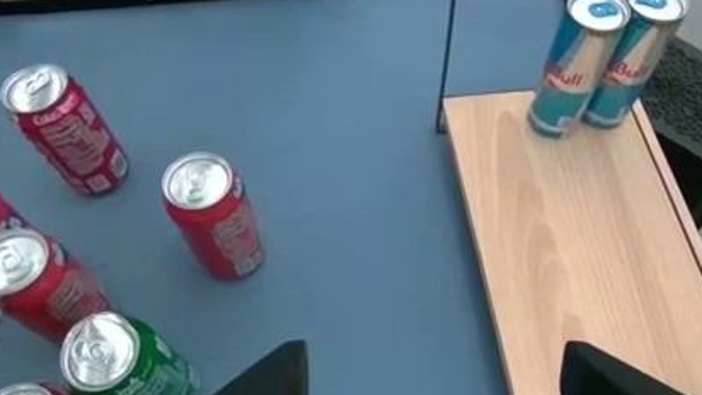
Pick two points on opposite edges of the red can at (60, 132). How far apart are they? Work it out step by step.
Real size ≈ 5.9 cm
Opposite edges: (39, 149), (94, 108)
Size in the image = √((94 − 39)² + (149 − 108)²) = 69 px
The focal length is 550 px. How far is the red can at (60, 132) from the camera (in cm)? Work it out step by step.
Depth = focal length × real size ÷ size in the image = 550 × 5.9 ÷ 69 = 47.0 cm
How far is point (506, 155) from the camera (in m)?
0.55
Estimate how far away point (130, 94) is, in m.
0.63
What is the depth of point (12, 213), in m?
0.44
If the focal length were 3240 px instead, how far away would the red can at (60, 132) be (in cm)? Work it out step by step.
Depth = focal length × real size ÷ size in the image = 3240 × 5.9 ÷ 69 = 277.0 cm
